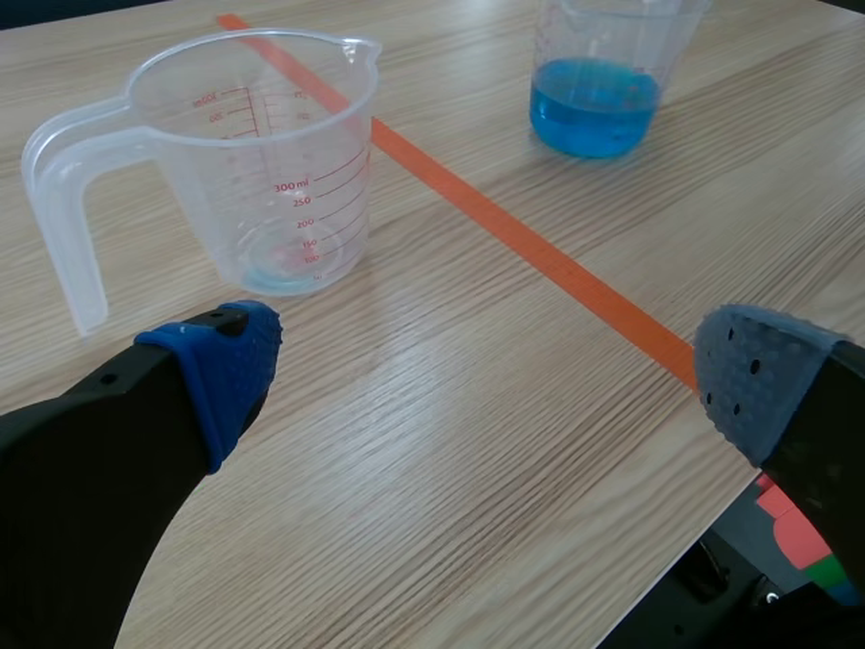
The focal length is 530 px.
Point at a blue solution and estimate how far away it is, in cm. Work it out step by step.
Location: (592, 108)
Opposite edges: (531, 93), (649, 122)
Apparent size = √((649 − 531)² + (122 − 93)²) = 122 px
True size ≈ 7.3 cm
Depth = focal length × true size / apparent size = 530 × 7.3 / 122 = 31.7 cm
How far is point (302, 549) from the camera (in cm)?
17.0
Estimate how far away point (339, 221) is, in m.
0.22
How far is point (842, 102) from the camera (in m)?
0.40
